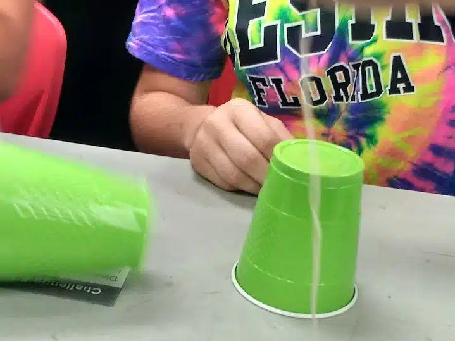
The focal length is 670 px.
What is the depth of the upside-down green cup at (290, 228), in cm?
45.4
